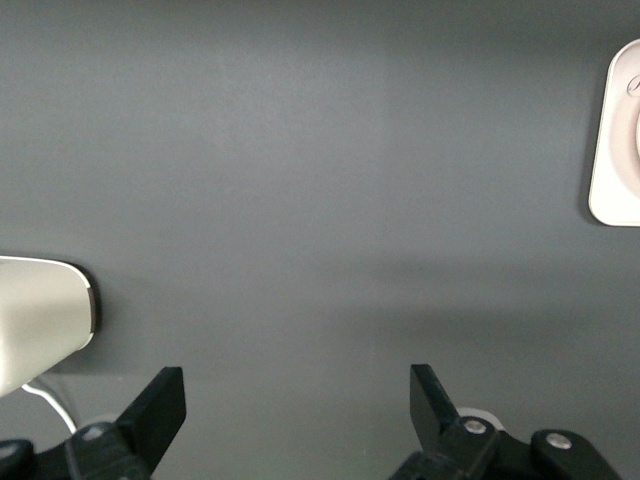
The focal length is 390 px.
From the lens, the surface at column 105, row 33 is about 49 centimeters away.
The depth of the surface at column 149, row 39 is 49 centimeters.
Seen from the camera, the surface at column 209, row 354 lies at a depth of 57 centimeters.
